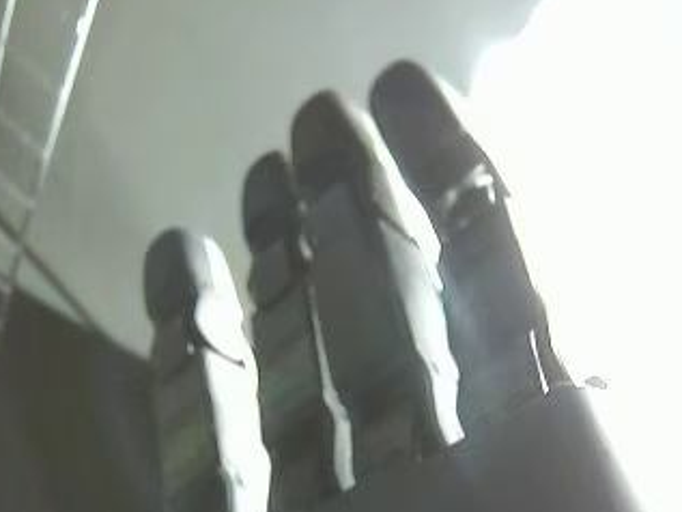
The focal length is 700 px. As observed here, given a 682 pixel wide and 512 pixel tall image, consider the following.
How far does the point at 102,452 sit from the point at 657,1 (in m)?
0.439

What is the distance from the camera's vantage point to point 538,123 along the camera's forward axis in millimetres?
362

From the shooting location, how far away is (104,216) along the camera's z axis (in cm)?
43.4

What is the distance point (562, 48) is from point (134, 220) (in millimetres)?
252

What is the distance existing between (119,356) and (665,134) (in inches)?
13.69

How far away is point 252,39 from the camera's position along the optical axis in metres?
0.375

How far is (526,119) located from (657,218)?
86 millimetres

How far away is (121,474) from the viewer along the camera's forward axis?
1.649 ft

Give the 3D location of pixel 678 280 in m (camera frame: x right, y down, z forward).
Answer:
(0.178, 0.015, 0.387)

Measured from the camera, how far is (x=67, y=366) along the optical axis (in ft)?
1.579

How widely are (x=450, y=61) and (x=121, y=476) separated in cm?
36.8

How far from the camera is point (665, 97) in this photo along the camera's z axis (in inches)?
13.73

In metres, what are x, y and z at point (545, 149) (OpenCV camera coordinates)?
(0.100, -0.051, 0.366)

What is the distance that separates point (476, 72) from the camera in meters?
0.357

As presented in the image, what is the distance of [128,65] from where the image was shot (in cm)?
39.5

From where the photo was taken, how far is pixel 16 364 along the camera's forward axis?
0.493 m

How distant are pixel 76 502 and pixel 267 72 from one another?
0.366 m

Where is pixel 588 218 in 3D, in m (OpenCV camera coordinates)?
(0.126, -0.018, 0.377)
